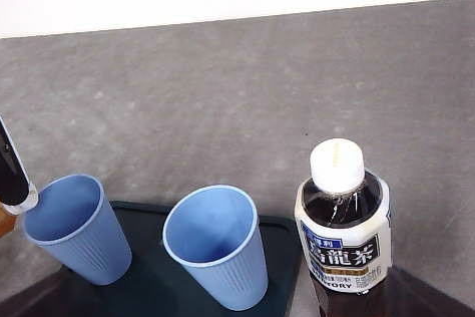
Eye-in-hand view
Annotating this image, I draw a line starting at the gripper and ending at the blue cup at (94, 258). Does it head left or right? left
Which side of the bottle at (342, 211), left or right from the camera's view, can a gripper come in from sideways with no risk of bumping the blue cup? right
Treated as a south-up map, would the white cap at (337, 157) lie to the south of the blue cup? yes
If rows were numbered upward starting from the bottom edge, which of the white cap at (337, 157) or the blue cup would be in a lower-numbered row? the blue cup
